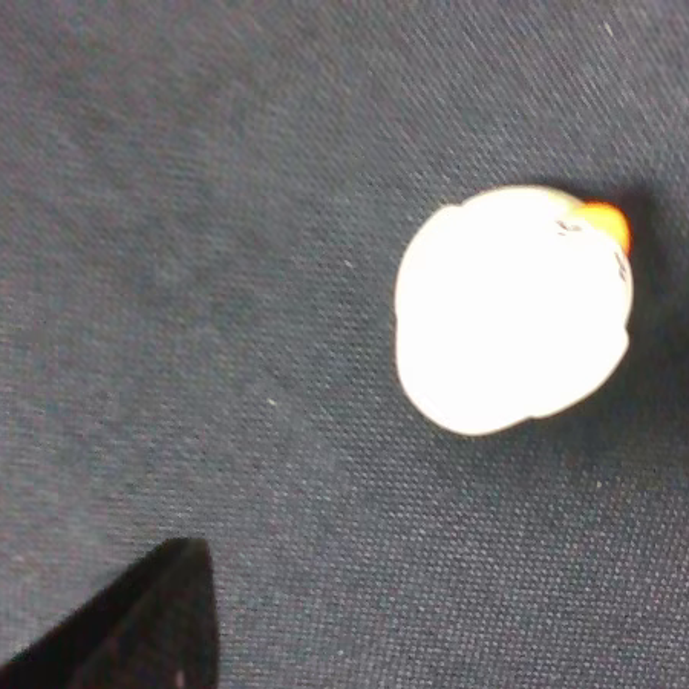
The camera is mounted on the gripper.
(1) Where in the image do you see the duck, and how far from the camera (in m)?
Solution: [512, 306], 0.159m
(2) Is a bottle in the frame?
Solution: Nope.
